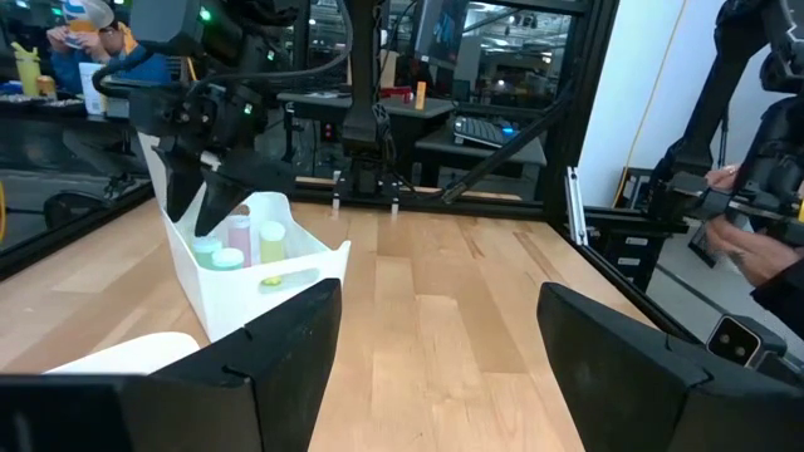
Input: How far apart sideways are the gripper tips and the white cap @ (271, 230), and in what direction?
Output: 0.155 meters left
Input: What distance along the pointing axis separates the jaws from the white cap @ (271, 230)?
Output: 0.314 meters
